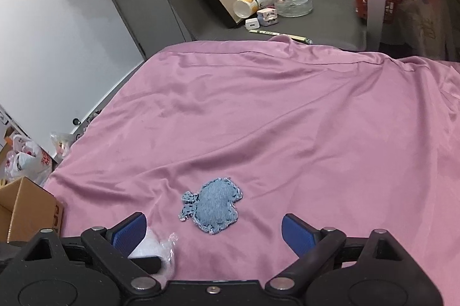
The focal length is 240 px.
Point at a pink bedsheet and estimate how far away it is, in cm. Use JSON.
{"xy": [349, 142], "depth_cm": 23.8}
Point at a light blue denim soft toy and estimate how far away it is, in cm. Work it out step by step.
Location: (211, 207)
Edge pixels: (182, 220), (241, 194)
Apparent size = sqrt((241 - 182)^2 + (220 - 194)^2) = 64 px
Real size ≈ 7.3 cm
Depth = focal length * real size / apparent size = 240 * 7.3 / 64 = 27.4 cm
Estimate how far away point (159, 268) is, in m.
0.201
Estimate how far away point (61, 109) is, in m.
1.168
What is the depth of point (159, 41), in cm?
133.1
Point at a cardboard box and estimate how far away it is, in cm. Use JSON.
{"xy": [24, 209], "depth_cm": 25.4}
